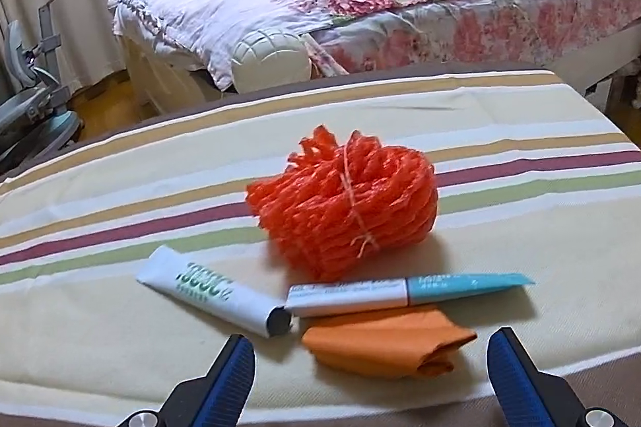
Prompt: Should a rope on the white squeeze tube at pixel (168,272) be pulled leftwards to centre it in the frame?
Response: no

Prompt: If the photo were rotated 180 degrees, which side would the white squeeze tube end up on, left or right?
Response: right

